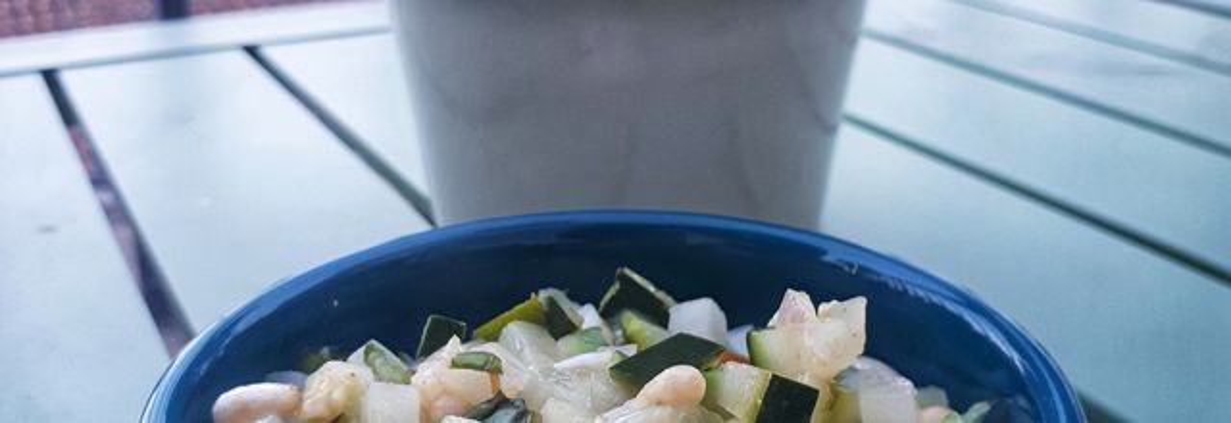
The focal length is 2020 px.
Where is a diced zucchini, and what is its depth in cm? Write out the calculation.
Position in the image: (664, 360)
Endpoints: (612, 375), (722, 347)
Size in the image = √((722 - 612)² + (375 - 347)²) = 114 px
Physical size ≈ 1.8 cm
Depth = focal length × physical size / size in the image = 2020 × 1.8 / 114 = 31.9 cm
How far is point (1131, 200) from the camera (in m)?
0.462
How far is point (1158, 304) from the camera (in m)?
0.402
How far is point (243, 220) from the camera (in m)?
0.461
